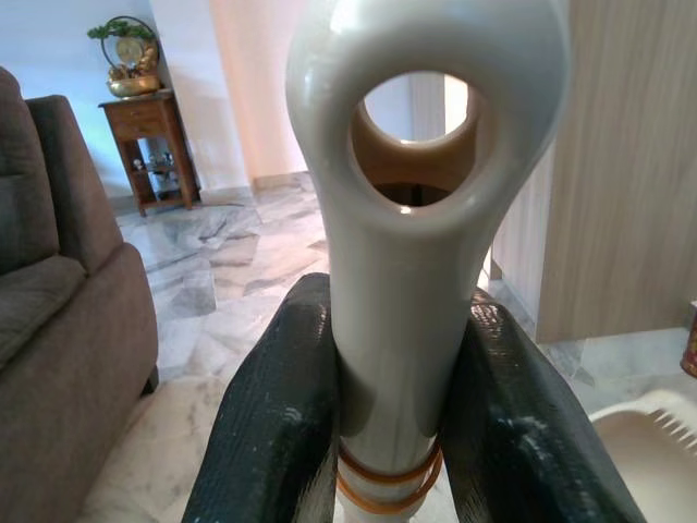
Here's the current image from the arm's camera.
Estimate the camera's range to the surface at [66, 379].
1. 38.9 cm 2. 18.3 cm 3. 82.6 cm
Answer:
3. 82.6 cm
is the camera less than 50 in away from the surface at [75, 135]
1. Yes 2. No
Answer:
1. Yes
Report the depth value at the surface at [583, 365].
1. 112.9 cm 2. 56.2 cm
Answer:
1. 112.9 cm
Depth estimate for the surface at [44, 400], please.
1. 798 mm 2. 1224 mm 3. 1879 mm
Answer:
1. 798 mm
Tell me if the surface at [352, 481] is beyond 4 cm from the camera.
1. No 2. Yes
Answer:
2. Yes
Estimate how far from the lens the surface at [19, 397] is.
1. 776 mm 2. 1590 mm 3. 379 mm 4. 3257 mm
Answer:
1. 776 mm
